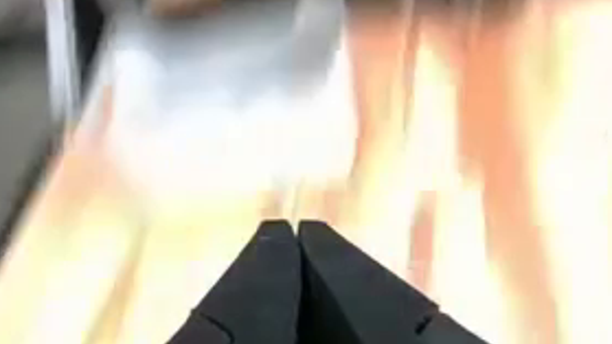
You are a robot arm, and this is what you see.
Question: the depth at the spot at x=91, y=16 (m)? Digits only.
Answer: 0.683

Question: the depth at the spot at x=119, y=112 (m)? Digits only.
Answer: 0.562

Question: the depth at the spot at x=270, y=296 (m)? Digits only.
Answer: 0.079

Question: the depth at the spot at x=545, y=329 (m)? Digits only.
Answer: 0.396

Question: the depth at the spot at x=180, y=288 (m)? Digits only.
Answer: 0.480

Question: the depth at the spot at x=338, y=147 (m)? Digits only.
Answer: 0.504

